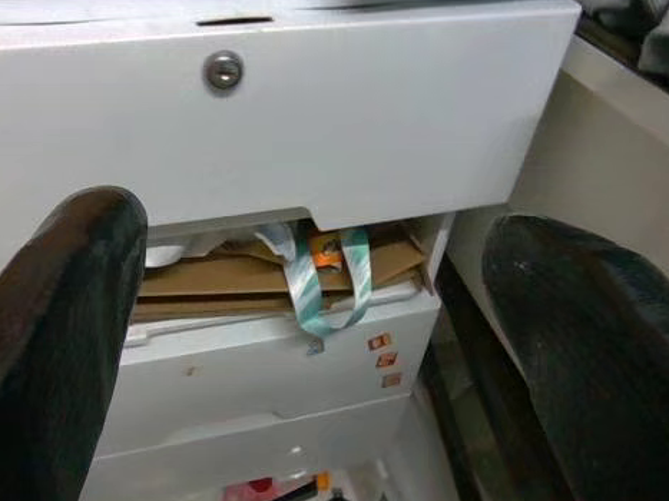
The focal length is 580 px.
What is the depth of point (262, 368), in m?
0.515
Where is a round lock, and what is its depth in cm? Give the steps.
Pixel: (222, 70)
Opposite edges: (209, 83), (237, 56)
Span in the image = √((237 − 209)² + (83 − 56)²) = 39 px
Real span ≈ 2.0 cm
Distance from the camera = focal length × real span ÷ span in the image = 580 × 2.0 ÷ 39 = 29.7 cm
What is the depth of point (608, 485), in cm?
6.9
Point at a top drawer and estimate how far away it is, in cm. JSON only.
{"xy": [363, 118], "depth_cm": 33.4}
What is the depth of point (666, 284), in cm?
7.1
